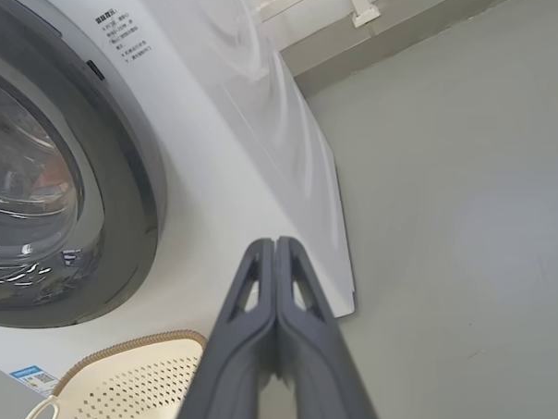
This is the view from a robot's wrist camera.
The camera's distance to the spot at (57, 37) comes out to 33.2 centimetres.
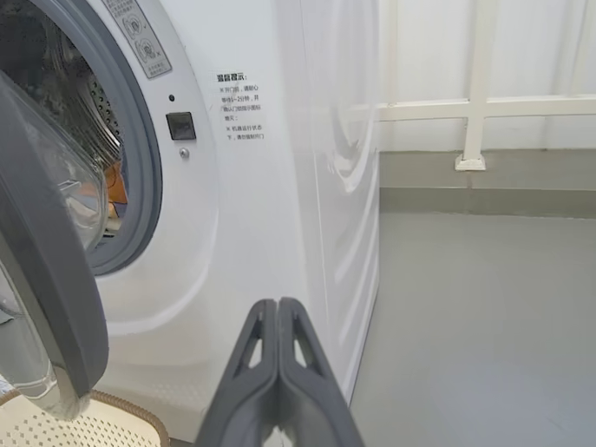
The camera's distance to the spot at (399, 16) comes out to 89.6 centimetres.
